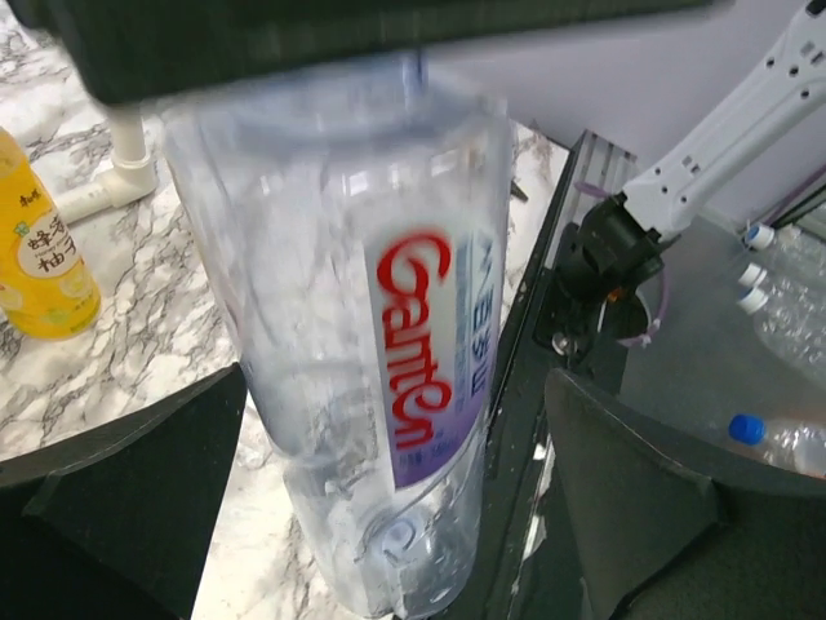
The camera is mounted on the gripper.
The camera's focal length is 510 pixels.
Give the lateral move that would center the gripper on the yellow bottle.
(a) 25.9 cm to the right (b) 25.9 cm to the left
Answer: (b)
Does the TCP fall short of the yellow bottle after 13 cm along its heading?
(a) No (b) Yes
Answer: (b)
